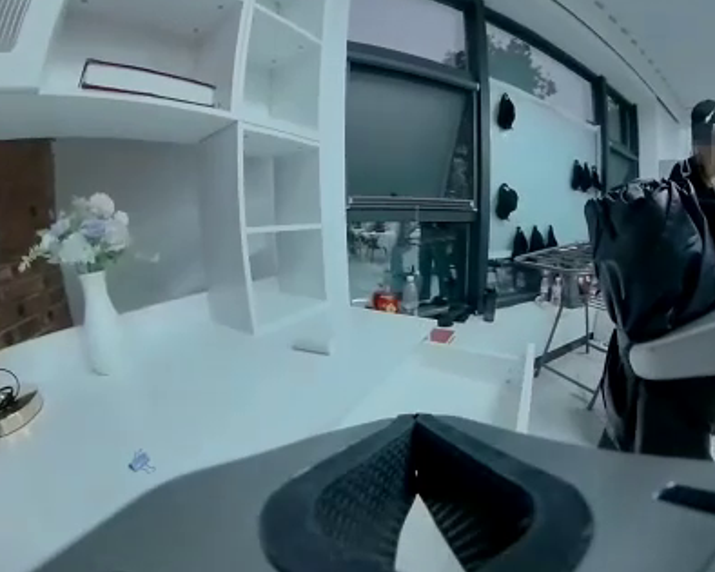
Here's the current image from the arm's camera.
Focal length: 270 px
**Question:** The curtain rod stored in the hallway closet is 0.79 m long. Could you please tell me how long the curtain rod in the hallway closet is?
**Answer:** It is 0.79 m long.

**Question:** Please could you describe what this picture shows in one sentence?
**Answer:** A gripper faces a white desk with shelves and an open compartment, with windows behind it and a person in dark clothing beside some equipment on the right.

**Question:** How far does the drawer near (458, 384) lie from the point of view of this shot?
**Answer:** about 59.0 centimeters

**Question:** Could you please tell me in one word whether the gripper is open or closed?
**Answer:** Closed

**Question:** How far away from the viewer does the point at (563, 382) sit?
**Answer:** about 137.9 centimeters

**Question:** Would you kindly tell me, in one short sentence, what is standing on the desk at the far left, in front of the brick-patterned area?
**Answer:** It is a white vase holding pale flowers.

